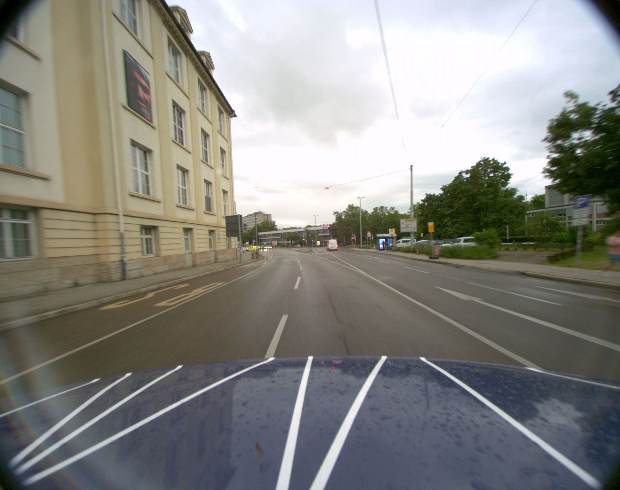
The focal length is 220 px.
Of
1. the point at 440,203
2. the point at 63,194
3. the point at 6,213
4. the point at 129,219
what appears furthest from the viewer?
the point at 440,203

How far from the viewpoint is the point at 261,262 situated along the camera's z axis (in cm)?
2346

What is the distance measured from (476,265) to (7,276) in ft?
68.5

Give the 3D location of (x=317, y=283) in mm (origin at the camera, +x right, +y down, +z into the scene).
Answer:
(257, 1540, 9294)

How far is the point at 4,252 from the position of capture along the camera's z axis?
7.62 metres

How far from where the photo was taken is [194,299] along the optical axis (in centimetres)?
760

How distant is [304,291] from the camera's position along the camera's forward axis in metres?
7.97

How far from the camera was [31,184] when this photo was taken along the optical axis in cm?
826

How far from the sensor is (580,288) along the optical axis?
7.38 metres

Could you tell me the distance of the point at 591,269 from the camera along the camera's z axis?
30.5 feet

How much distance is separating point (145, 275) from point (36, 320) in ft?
24.6

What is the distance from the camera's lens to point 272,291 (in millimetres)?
8271

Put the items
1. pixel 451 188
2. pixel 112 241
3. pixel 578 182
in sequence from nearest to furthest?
pixel 112 241
pixel 578 182
pixel 451 188

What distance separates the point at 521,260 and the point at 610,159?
9.34 meters

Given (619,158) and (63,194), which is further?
(619,158)

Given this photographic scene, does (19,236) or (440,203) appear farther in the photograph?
(440,203)

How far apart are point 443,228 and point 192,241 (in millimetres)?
55280

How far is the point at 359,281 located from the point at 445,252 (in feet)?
43.9

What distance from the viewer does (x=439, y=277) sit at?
404 inches

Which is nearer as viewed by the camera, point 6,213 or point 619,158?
point 6,213

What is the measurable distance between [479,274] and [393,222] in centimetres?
7327

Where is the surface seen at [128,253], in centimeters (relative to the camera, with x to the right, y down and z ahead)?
(-971, 31, 1157)

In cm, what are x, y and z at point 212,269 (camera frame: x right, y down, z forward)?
(-768, 166, 1685)
